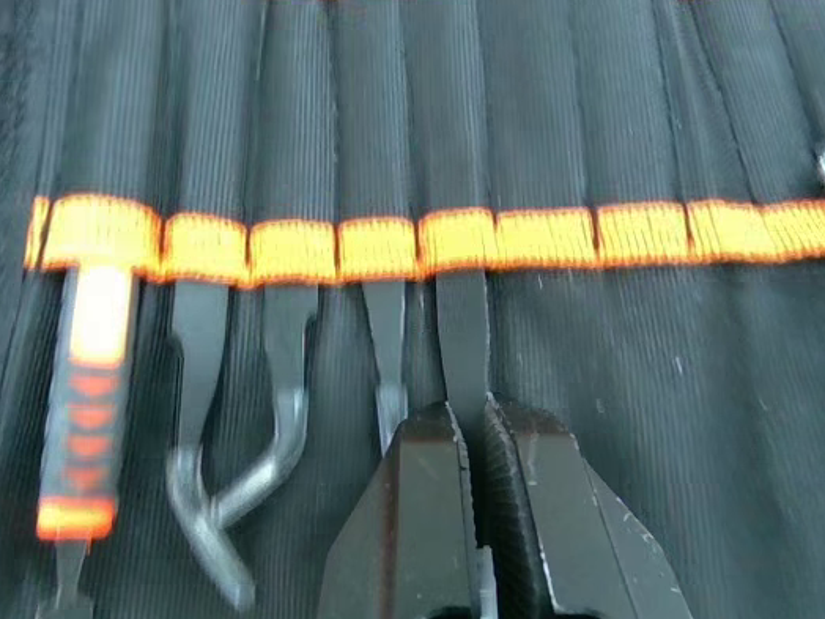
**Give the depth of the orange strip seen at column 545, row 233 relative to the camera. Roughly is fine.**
11 centimeters.

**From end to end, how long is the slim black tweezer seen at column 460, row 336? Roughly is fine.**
3 centimeters.

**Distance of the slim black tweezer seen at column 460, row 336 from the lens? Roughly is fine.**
10 centimeters.

